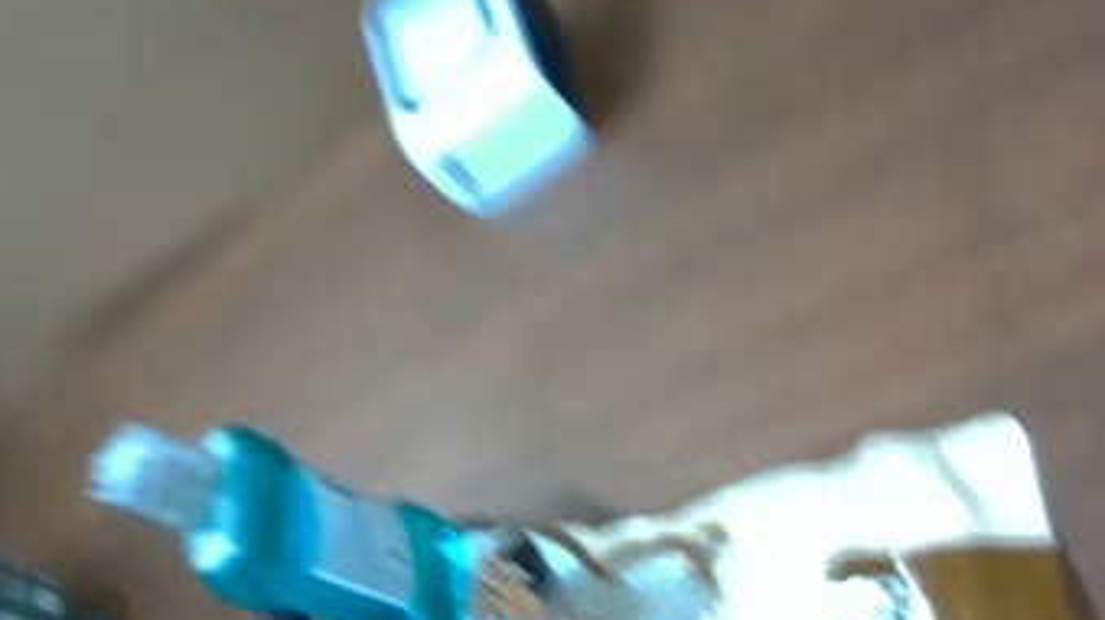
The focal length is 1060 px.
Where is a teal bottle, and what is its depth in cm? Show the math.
Position in the image: (330, 556)
Edge pixels: (252, 609), (313, 475)
Size in pixels = sqrt((313 - 252)^2 + (609 - 475)^2) = 147 px
Actual size ≈ 6.0 cm
Distance = focal length * actual size / size in pixels = 1060 * 6.0 / 147 = 43.3 cm
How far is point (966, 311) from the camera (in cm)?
36.5
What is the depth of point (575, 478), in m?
0.46
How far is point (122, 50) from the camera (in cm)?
70.7
